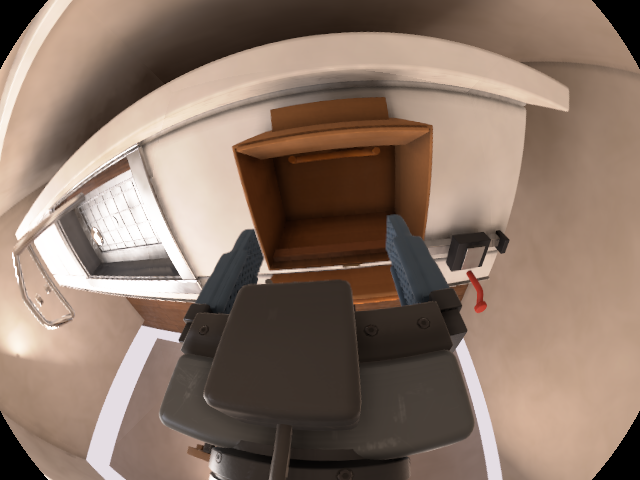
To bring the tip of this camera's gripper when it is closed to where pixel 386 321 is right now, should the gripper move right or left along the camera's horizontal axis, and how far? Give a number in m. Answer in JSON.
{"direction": "right", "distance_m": 0.021}

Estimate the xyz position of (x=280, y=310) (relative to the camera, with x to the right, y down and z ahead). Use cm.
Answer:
(-0.9, 1.7, 4.9)

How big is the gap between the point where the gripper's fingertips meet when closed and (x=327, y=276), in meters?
0.189

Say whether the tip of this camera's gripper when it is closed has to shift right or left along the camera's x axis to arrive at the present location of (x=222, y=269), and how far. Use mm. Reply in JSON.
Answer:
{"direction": "left", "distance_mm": 57}

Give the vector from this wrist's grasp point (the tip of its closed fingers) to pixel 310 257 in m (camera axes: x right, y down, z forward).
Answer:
(-0.017, 0.032, 0.219)

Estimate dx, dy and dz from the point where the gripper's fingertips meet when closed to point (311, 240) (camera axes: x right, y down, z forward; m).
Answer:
(-0.018, 0.002, 0.277)

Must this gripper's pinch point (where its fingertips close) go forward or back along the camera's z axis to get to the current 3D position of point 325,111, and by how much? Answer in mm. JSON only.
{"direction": "forward", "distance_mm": 172}

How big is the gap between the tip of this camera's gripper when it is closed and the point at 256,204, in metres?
0.209

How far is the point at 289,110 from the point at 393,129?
19.5 centimetres

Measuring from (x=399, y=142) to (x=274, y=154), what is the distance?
7.97 inches

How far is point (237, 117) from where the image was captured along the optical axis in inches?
15.29

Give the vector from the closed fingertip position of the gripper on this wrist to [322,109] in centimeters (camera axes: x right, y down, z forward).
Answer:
(0.3, -22.2, 17.1)

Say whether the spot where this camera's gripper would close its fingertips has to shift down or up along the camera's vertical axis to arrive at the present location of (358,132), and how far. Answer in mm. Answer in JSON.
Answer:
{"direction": "up", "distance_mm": 130}

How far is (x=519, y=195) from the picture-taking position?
1.063 meters

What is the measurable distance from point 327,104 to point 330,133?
0.132 metres

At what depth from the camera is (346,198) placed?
0.483 meters

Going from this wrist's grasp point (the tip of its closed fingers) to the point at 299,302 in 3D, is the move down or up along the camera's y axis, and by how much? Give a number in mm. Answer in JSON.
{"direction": "down", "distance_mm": 16}

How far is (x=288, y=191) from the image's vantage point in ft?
1.567

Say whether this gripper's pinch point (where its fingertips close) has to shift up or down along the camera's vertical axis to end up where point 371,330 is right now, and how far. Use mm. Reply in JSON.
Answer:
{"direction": "down", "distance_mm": 30}

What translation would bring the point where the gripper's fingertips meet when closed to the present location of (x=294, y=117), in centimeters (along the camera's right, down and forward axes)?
(-4.5, -21.0, 17.8)
